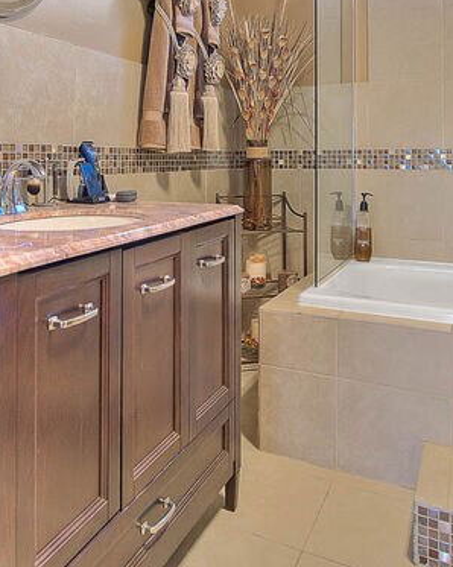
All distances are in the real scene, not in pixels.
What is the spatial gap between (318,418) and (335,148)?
132 cm

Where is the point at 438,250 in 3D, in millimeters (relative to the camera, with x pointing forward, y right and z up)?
(2745, 1029, 179)

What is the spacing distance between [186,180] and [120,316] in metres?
1.51

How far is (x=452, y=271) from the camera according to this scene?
104 inches

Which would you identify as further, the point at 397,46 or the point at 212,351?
the point at 397,46

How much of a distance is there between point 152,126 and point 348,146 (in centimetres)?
118

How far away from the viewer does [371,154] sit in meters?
2.81

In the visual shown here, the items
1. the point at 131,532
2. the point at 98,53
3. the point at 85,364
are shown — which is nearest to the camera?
the point at 85,364

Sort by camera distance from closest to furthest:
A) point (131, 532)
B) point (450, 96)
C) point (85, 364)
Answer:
point (85, 364) < point (131, 532) < point (450, 96)

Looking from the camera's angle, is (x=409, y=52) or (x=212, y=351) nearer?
(x=212, y=351)

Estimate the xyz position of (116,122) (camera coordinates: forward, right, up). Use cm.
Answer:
(197, -42, 61)

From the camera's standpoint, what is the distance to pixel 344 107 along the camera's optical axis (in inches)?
107

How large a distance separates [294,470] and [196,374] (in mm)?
783

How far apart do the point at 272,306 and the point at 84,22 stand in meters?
1.23

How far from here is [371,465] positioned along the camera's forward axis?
202 centimetres

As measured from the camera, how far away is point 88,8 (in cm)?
176

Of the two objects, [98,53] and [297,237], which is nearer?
[98,53]

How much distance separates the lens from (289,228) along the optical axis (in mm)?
2965

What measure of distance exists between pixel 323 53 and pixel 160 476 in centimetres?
179

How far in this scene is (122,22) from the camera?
1.95 m

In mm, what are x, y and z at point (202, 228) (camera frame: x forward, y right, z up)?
(1420, -64, 148)

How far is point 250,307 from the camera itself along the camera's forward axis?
2959mm

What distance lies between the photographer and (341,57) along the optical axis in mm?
2558
